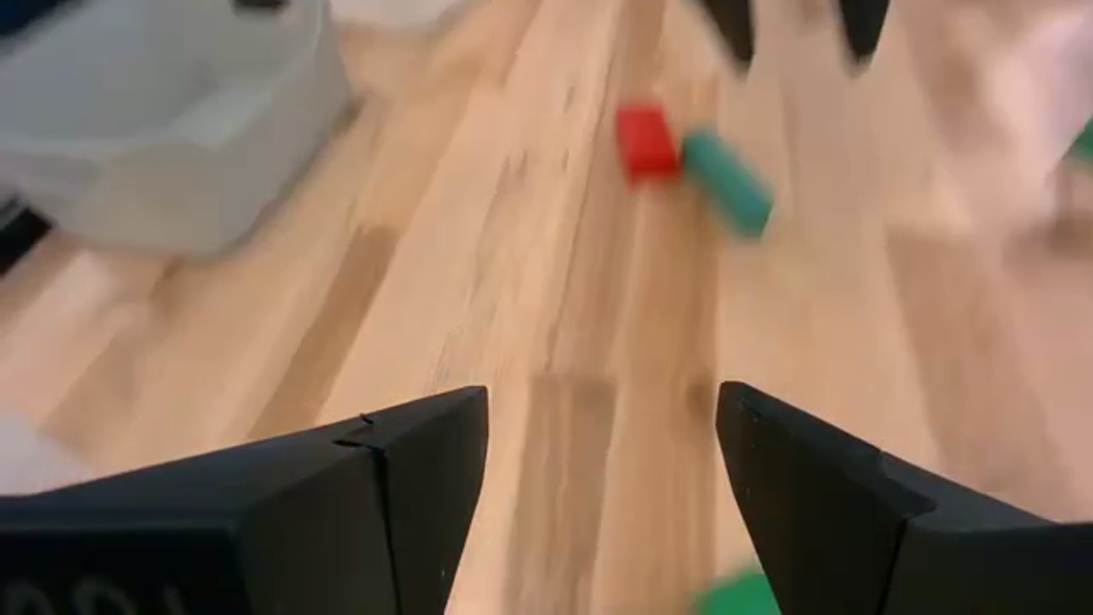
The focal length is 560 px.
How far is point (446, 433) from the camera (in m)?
0.083
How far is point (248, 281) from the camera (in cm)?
30.4
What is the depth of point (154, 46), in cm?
38.2
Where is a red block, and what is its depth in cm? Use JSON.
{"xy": [644, 140], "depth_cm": 33.8}
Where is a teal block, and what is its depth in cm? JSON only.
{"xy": [728, 180], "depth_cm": 29.9}
